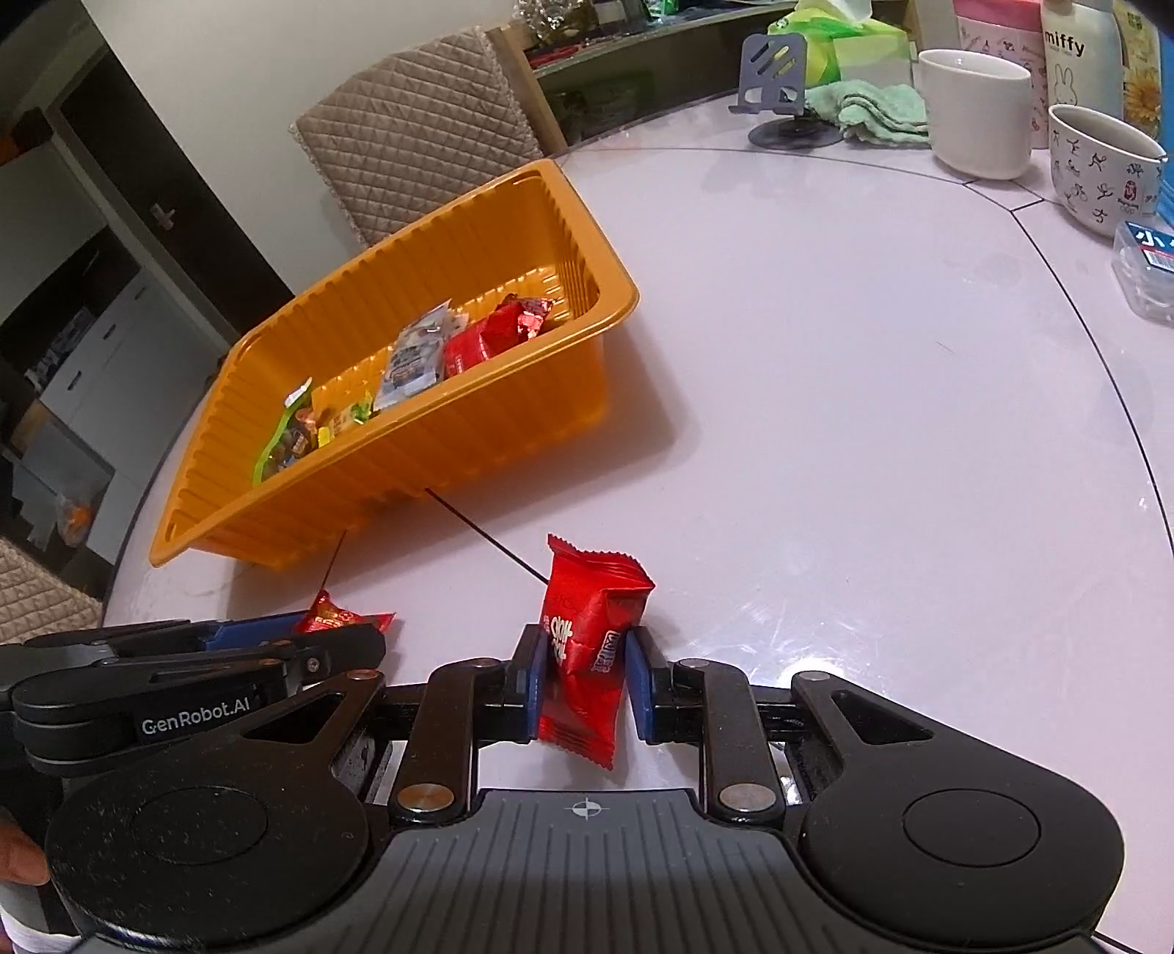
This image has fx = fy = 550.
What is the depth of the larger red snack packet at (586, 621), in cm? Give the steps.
True size ≈ 5.4 cm
Edges: (558, 744), (603, 552)
Size in the image = sqrt((603 - 558)^2 + (744 - 552)^2) = 197 px
Depth = focal length * true size / size in the image = 550 * 5.4 / 197 = 15.1 cm
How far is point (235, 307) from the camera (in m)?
2.542
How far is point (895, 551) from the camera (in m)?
0.166
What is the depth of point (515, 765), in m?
0.175
